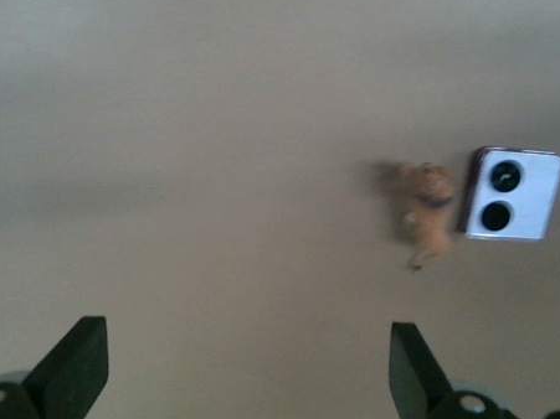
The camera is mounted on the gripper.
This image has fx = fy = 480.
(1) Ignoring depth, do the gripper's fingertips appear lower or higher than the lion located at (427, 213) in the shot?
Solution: lower
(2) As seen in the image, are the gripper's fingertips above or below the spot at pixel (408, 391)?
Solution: above
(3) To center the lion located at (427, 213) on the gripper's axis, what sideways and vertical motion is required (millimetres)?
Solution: 137 right, then 1 up
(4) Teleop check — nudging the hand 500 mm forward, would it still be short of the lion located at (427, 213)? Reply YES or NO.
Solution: NO
